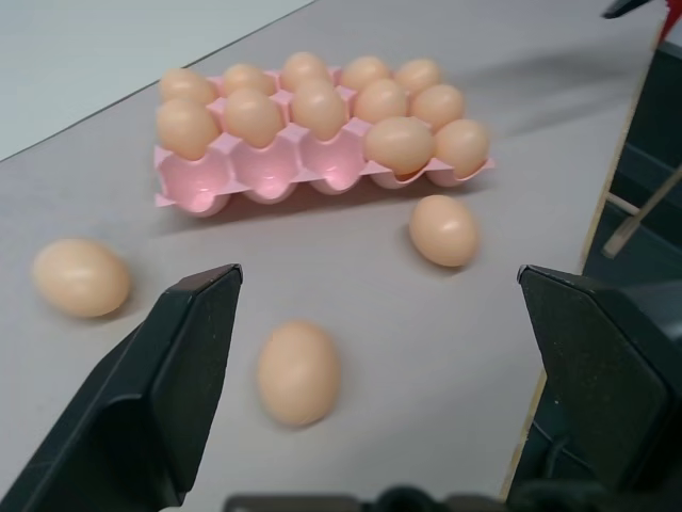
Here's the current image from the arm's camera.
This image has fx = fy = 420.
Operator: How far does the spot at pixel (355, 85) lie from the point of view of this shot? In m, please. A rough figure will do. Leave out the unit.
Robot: 0.32
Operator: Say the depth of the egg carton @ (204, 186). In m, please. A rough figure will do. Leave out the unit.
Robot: 0.26
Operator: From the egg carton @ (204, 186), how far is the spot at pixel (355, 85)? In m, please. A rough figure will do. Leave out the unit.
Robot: 0.14
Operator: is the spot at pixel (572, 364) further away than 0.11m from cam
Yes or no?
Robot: No.
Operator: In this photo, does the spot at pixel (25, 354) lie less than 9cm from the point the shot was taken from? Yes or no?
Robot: No.
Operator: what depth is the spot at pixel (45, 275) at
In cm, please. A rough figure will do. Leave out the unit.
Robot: 20
